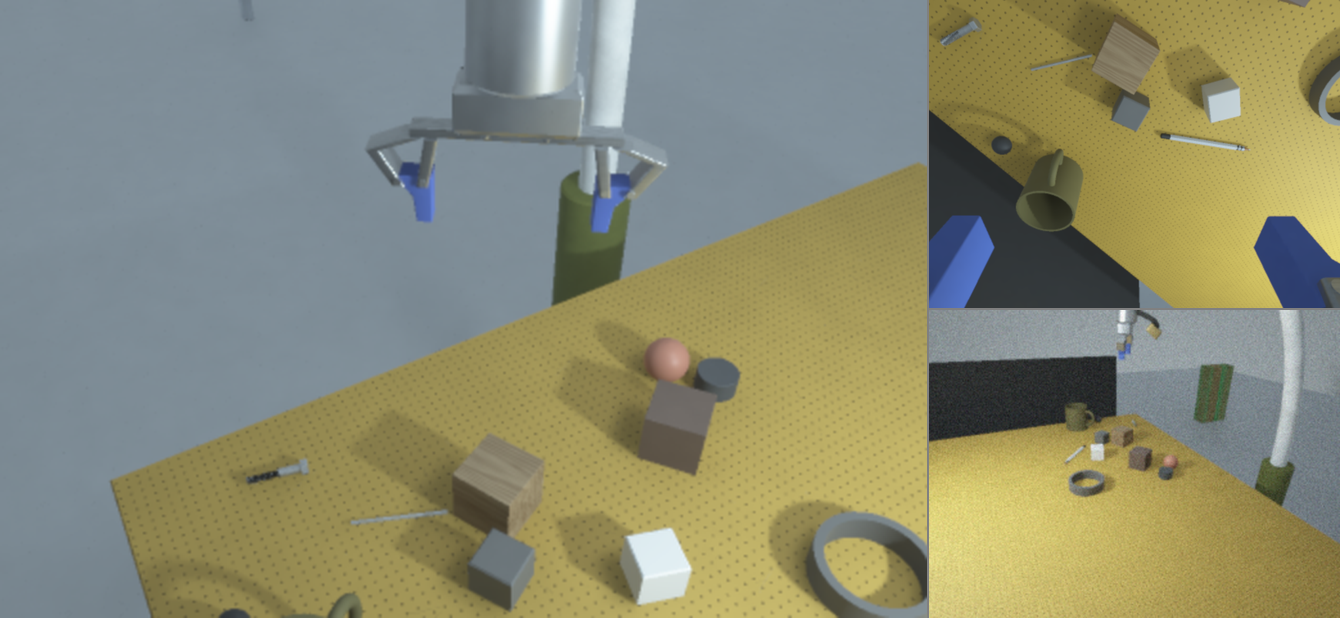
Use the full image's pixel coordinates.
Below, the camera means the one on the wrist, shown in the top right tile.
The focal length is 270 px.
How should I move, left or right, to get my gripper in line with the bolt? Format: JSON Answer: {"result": "left"}
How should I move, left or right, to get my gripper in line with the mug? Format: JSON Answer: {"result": "left"}
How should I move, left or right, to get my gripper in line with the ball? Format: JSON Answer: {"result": "left"}
